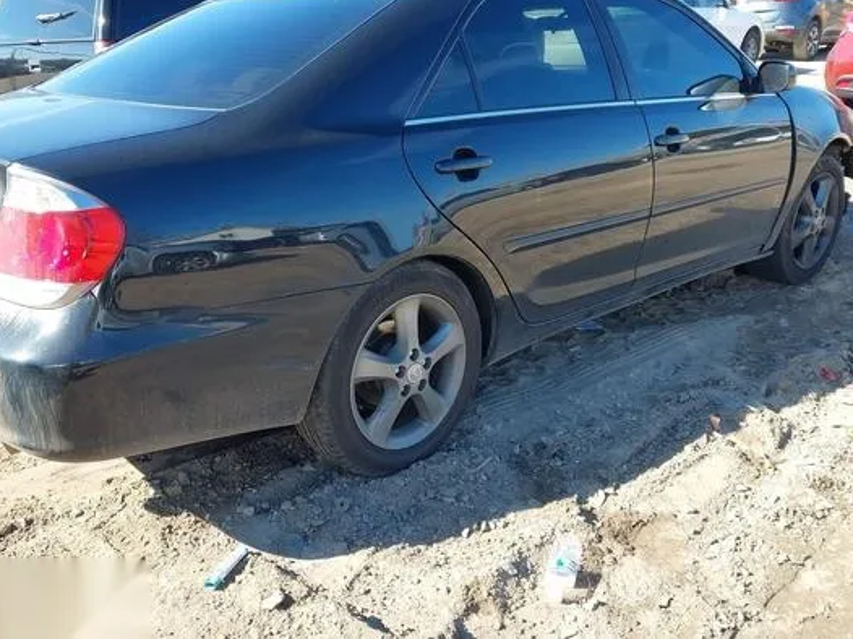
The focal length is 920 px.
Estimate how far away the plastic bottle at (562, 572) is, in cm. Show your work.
Edges: (569, 534), (556, 602)
Actual span ≈ 20.2 cm
Apparent span = sqrt((569 - 556)^2 + (602 - 534)^2) = 69 px
Depth = focal length * actual span / apparent span = 920 * 20.2 / 69 = 269.3 cm
